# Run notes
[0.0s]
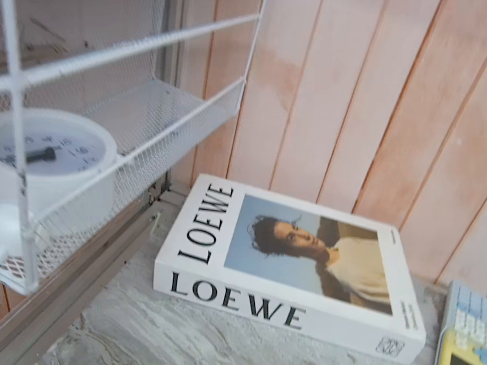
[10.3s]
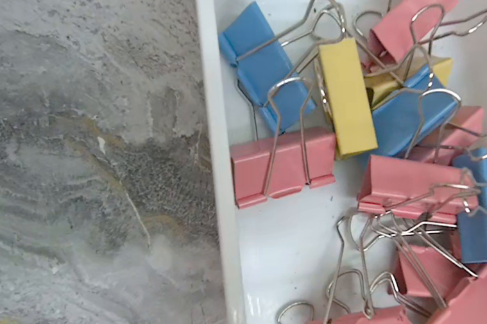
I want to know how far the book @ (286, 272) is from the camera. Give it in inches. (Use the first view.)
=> Roughly 14.5 in from the viewpoint.
